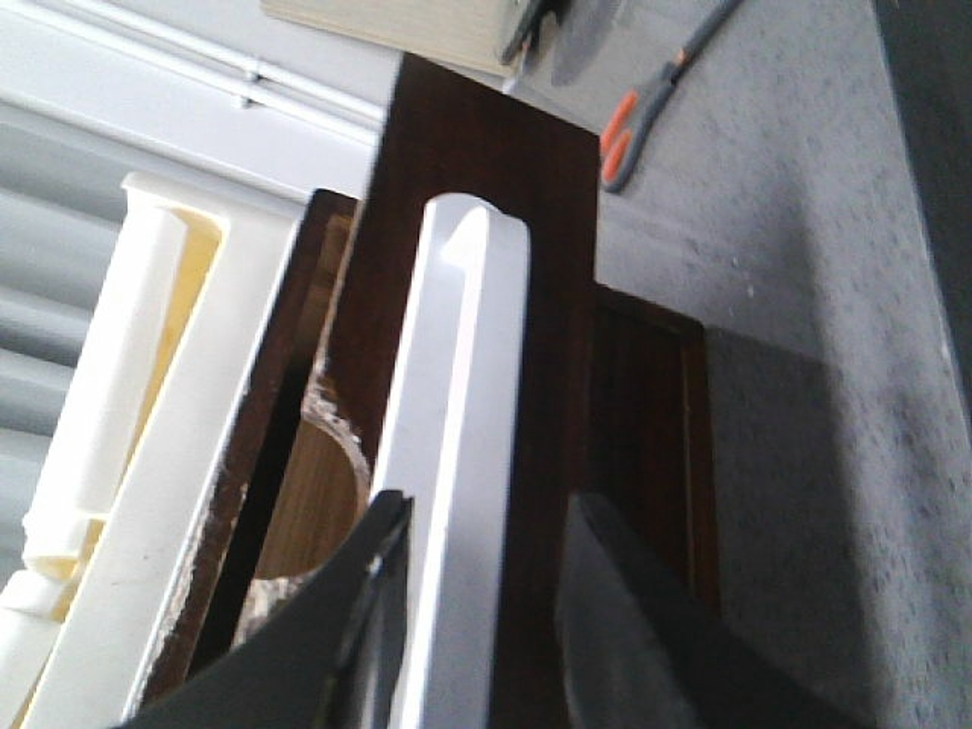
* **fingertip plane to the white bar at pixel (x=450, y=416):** 5.1 centimetres.
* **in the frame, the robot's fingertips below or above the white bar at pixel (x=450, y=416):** Below.
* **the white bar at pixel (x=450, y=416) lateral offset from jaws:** 0.7 centimetres to the left.
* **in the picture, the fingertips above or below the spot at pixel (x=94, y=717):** Above.
